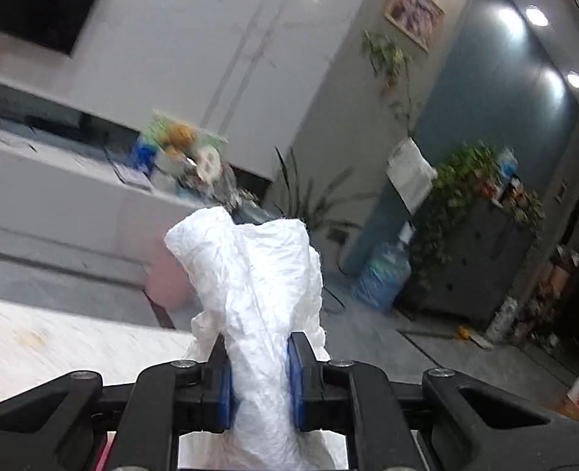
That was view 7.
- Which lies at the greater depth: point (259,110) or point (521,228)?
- Point (521,228).
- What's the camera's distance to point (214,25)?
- 6.1 ft.
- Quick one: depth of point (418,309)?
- 10.4 ft.
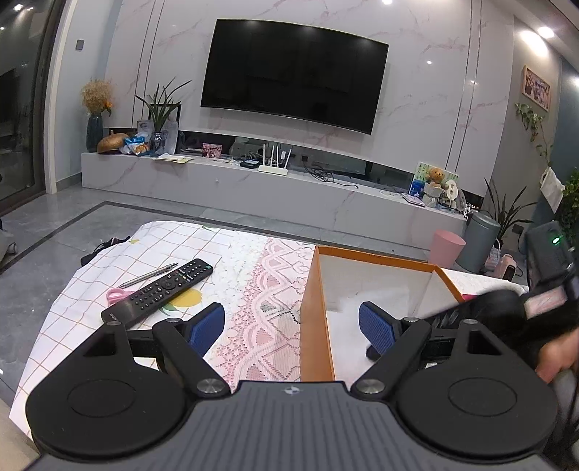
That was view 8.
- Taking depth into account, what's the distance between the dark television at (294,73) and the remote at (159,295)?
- 5.6 ft.
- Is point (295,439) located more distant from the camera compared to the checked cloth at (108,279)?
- No.
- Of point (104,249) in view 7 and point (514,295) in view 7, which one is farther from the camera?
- Point (514,295) in view 7.
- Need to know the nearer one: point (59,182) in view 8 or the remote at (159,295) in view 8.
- The remote at (159,295) in view 8.
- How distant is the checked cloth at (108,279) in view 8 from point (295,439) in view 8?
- 1.6 ft.
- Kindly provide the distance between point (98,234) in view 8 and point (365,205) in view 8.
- 5.5 ft.
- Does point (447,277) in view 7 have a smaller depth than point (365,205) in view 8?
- No.
